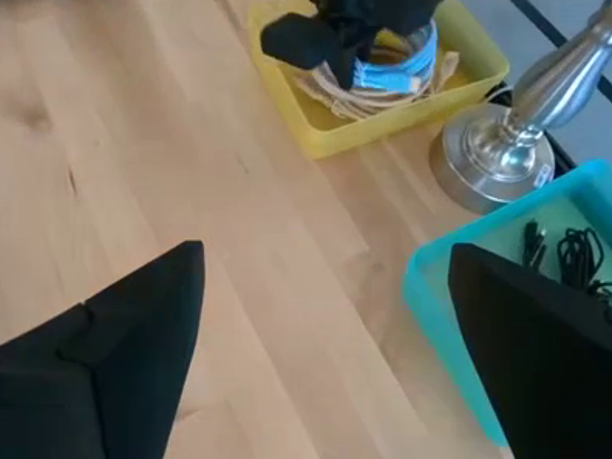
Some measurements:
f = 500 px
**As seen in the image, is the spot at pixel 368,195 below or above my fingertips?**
Above.

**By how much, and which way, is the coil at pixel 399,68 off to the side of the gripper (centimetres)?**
Right by 10.5 centimetres.

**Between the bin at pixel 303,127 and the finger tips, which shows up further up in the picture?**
The bin at pixel 303,127.

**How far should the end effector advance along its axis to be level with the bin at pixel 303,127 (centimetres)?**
41.6 centimetres.

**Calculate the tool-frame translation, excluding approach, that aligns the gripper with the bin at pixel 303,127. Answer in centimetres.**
Right by 0.7 centimetres; down by 7.9 centimetres.

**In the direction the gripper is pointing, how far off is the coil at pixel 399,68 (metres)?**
0.428 metres.

